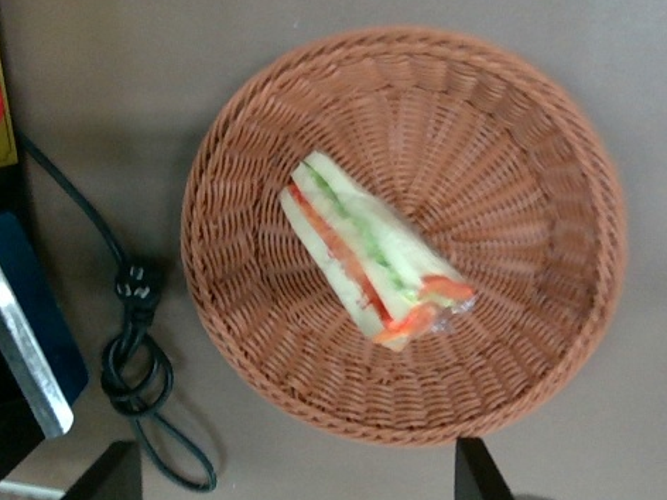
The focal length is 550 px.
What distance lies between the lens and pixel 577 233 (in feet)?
1.161

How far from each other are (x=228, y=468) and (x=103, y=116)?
0.319m

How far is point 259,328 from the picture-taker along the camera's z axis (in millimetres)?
423

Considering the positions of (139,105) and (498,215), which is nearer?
(498,215)

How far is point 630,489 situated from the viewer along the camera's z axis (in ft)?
1.461

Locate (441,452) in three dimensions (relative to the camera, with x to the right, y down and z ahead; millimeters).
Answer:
(92, 172, 465)

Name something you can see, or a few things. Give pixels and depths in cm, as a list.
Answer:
- wicker basket (543,151): 34.9 cm
- wrapped sandwich (373,253): 31.5 cm

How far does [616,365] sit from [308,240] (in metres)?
0.261

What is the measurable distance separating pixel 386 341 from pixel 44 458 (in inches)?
15.99

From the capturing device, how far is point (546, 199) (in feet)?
1.213

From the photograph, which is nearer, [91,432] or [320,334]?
[320,334]

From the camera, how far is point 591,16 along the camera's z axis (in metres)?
0.340

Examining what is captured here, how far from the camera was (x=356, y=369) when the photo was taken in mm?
436

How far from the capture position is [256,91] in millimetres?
353

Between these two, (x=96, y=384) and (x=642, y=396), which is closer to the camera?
(x=642, y=396)

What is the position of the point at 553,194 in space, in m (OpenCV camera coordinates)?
(0.150, -0.038, 0.363)

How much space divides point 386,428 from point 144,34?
334mm

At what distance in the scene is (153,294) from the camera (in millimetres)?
437
